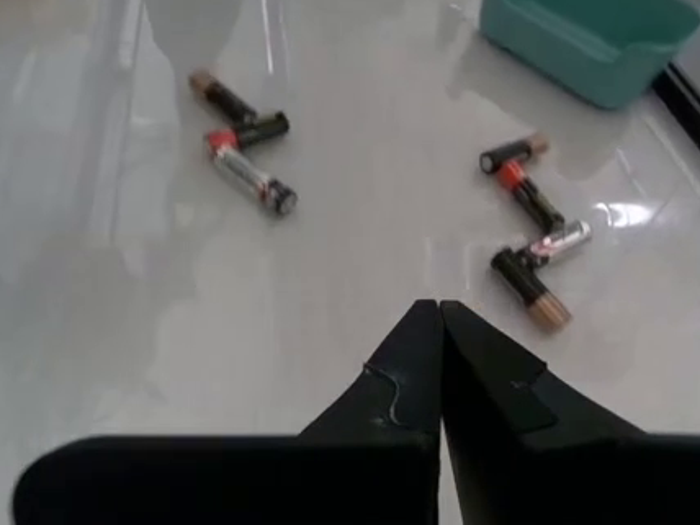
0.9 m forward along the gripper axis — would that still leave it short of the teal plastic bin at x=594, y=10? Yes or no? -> No
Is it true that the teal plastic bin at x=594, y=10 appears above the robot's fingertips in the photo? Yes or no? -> Yes
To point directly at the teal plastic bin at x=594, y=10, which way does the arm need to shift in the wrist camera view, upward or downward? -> up
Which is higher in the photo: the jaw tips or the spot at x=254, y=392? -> The jaw tips
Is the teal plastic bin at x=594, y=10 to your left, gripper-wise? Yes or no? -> No
